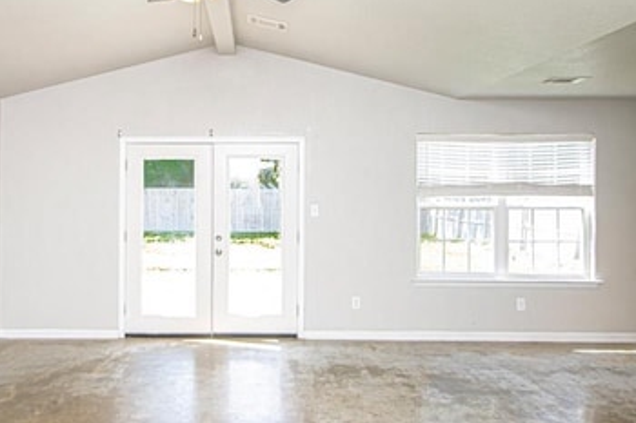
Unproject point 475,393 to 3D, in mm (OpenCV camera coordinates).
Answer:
(1107, 1301, 4457)

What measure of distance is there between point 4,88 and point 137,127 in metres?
1.24

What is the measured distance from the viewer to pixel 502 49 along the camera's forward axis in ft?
13.2

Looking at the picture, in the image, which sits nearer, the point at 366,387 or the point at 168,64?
the point at 366,387

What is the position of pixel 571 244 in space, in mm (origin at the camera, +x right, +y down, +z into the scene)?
(2480, 305, 6156)

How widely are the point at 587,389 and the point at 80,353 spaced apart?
13.5 ft

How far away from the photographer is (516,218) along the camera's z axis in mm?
6080

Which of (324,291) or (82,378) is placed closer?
(82,378)

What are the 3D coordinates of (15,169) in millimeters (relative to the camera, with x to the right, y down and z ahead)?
(-2947, -404, 5307)

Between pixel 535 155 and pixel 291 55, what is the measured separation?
2623mm

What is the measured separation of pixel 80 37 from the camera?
13.5 ft

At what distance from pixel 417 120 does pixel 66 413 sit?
13.2 feet

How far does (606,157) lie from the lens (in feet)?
19.8

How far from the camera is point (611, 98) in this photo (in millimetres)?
5985

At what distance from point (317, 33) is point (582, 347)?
386 cm

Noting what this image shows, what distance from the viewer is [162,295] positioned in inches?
221

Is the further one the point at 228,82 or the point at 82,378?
the point at 228,82

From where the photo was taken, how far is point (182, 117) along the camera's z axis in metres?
5.49

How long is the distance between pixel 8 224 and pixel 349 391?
3.56 m

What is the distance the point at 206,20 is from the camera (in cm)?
444

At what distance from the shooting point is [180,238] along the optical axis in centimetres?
562
